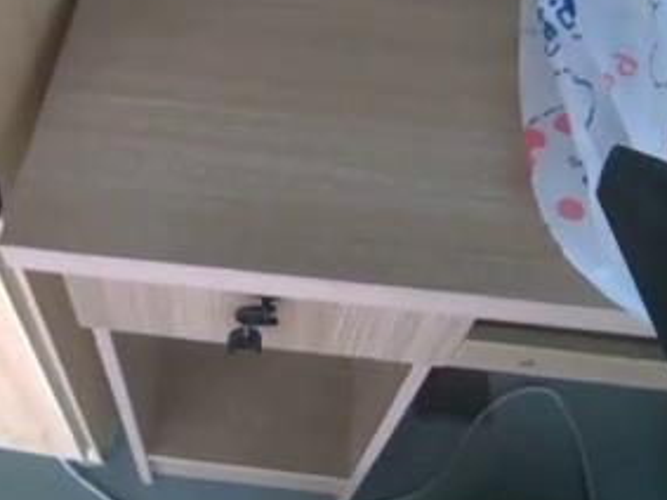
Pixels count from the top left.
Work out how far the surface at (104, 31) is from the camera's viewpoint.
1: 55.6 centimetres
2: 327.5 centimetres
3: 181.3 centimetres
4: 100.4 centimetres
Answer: 1: 55.6 centimetres
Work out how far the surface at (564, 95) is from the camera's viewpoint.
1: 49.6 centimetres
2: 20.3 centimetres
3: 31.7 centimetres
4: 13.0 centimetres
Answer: 1: 49.6 centimetres
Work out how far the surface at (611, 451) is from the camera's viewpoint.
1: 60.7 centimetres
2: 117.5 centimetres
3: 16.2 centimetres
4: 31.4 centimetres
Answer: 2: 117.5 centimetres
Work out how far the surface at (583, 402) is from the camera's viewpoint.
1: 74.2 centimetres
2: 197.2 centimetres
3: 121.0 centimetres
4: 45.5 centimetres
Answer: 3: 121.0 centimetres
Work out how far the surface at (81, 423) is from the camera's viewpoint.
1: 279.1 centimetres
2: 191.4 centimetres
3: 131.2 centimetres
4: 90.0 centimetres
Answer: 4: 90.0 centimetres
